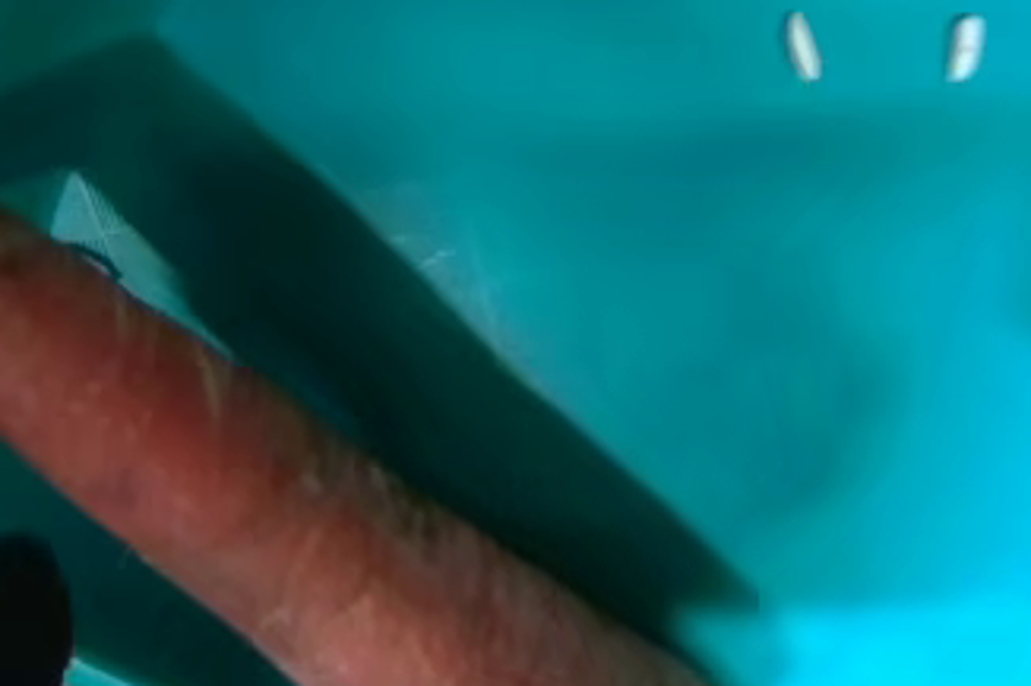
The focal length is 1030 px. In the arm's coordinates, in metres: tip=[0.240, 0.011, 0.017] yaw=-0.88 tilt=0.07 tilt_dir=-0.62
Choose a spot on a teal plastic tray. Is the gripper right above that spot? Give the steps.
Teal plastic tray: at (792, 336)
Spot straight below the gripper: (539, 439)
Gap right in the image: about 0.027 m
Gap up in the image: about 0.013 m
Image right, in the arm's axes = (cos(yaw), sin(yaw)) = (cos(-0.88), sin(-0.88)) = (0.637, -0.771)
Image up, in the arm's axes = (-sin(yaw), cos(yaw)) = (0.771, 0.637)
Move = gap right * image right + gap up * image up = 0.027 * (0.637, -0.771) + 0.013 * (0.771, 0.637) = (0.027, -0.013) m
New position = tip + move = (0.240, 0.011) + (0.027, -0.013) = (0.267, -0.002) m
Length of the move = sqrt(0.027^2 + (-0.013)^2) = 0.030 m
Lined up (within 0.02 m)? 0.030 >= 0.02, so no
